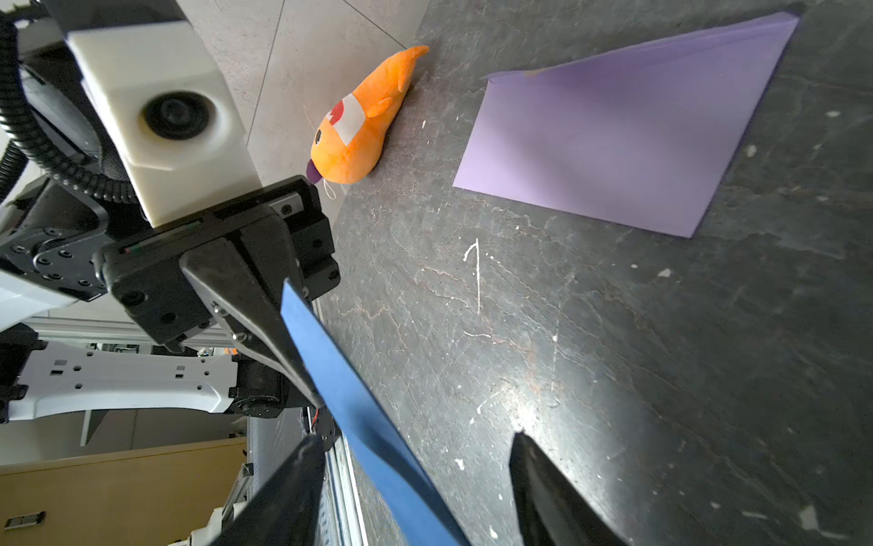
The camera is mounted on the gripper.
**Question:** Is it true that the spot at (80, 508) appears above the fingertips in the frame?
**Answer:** no

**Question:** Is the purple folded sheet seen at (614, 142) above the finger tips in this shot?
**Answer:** yes

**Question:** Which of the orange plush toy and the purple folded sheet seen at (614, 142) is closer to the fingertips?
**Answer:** purple folded sheet

